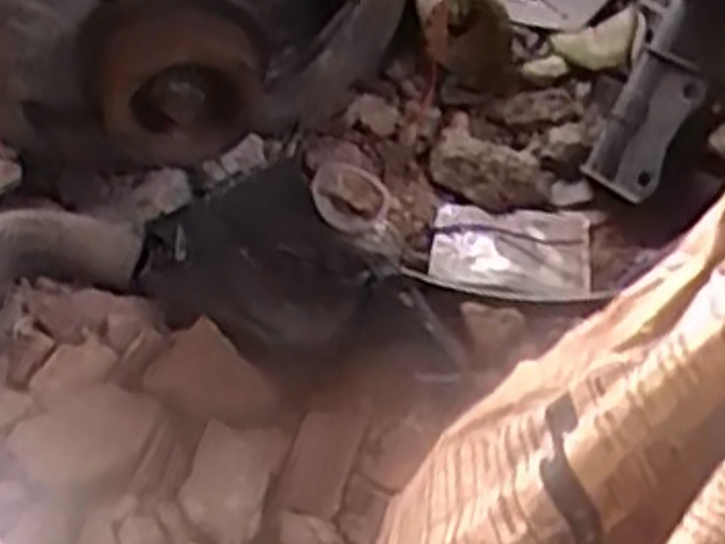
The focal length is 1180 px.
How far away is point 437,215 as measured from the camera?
1.02 meters

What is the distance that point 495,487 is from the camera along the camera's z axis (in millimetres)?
530

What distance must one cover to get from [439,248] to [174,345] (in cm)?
23.4

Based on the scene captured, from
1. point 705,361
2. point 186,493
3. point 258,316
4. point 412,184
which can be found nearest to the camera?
point 705,361

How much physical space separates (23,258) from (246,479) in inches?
11.31

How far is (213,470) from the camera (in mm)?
864

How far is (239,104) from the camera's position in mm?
891

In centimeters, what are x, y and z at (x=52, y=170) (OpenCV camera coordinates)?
(-28.9, -9.5, 109.5)

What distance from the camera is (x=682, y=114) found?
0.97 metres

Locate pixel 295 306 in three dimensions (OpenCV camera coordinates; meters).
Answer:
(-0.053, 0.027, 0.940)

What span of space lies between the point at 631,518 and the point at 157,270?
561 mm

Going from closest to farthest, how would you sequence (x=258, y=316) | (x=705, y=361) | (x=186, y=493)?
(x=705, y=361) → (x=186, y=493) → (x=258, y=316)

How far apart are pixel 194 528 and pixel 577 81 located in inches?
22.15

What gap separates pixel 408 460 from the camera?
891mm

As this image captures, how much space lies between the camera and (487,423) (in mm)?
556

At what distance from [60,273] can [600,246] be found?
458 millimetres

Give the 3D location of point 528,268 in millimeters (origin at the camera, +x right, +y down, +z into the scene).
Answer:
(139, -3, 994)

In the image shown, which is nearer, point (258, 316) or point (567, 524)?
point (567, 524)

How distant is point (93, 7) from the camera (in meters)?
0.87

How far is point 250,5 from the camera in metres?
0.87

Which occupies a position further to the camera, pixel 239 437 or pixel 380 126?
pixel 380 126

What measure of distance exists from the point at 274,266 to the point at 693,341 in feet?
1.74
